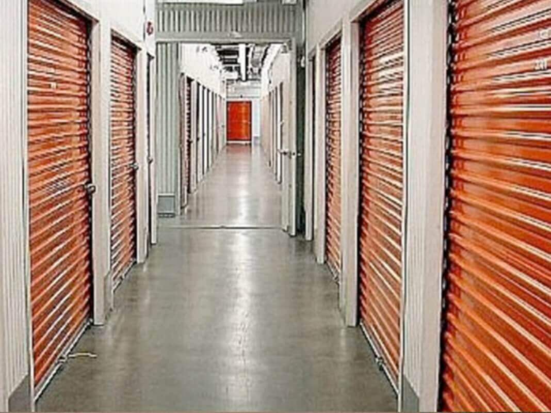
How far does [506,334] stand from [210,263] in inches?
234

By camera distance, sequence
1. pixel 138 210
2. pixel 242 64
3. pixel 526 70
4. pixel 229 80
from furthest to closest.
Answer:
pixel 229 80
pixel 242 64
pixel 138 210
pixel 526 70

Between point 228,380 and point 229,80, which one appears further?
point 229,80

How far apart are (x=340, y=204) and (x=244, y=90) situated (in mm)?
32629

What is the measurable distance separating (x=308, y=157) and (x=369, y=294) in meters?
4.33

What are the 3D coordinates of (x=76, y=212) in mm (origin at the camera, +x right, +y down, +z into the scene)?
(-1236, 40, 5891)

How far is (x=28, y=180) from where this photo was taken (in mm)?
4438

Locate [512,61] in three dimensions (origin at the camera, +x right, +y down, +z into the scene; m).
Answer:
(0.71, -0.44, 2.86)

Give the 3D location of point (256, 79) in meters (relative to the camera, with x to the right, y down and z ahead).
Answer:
(-0.77, -5.07, 38.03)

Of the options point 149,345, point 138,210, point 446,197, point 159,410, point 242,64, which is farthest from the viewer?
point 242,64

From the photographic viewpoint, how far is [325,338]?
5.91 metres

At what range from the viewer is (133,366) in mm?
5219

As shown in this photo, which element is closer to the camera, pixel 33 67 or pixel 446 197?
pixel 446 197

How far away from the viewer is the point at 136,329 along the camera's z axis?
241 inches

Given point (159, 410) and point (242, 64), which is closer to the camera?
point (159, 410)

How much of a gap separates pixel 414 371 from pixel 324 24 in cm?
495

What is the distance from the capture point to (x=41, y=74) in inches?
194

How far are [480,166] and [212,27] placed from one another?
8375 millimetres

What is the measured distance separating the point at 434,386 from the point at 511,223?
1.03 metres

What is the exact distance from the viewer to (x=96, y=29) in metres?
6.27

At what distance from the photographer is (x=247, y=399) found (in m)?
4.66

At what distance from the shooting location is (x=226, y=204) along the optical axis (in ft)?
46.2

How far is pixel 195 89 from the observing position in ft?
55.1
